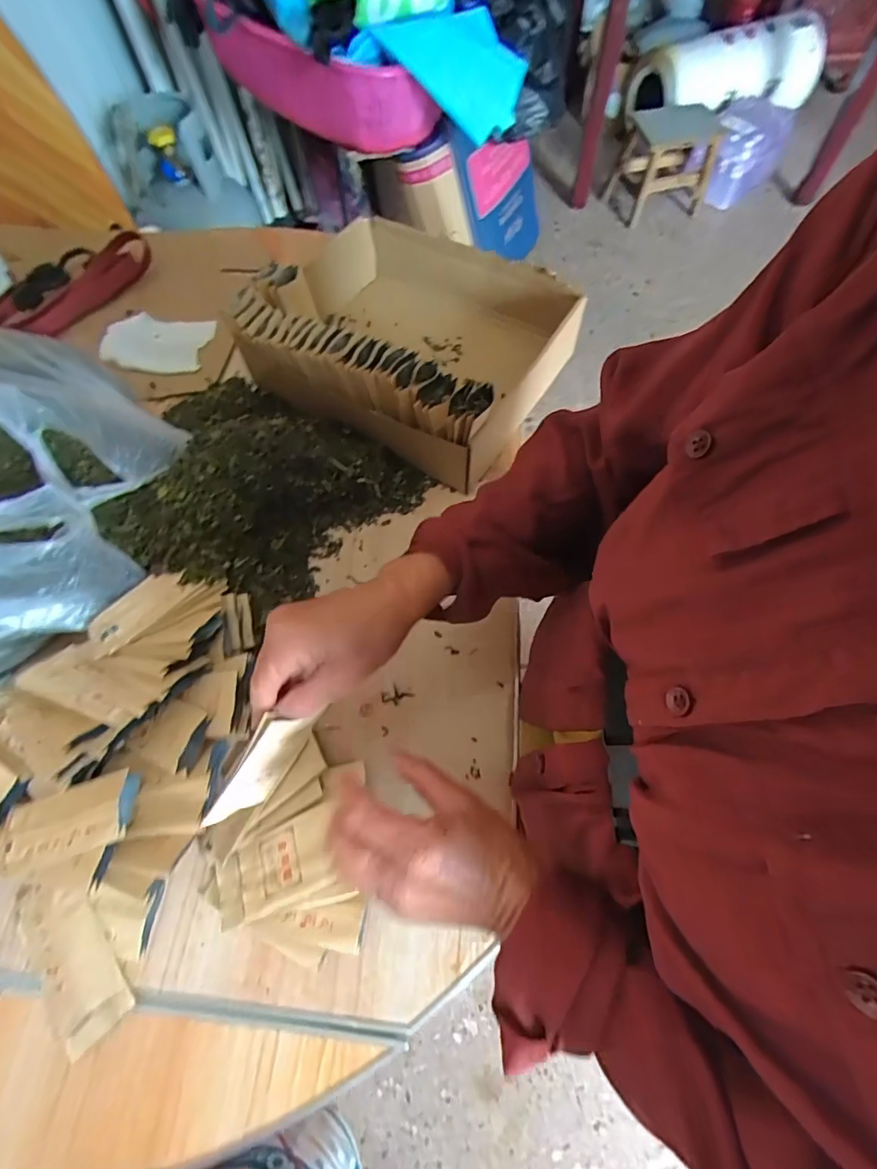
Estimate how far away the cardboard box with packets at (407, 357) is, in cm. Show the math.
Endpoints: (260, 273), (528, 417)
Actual span ~ 36.5 cm
Apparent span = sqrt((528 - 260)**2 + (417 - 273)**2) = 304 px
Focal length ~ 500 px
Depth = focal length * actual span / apparent span = 500 * 36.5 / 304 = 60.0 cm
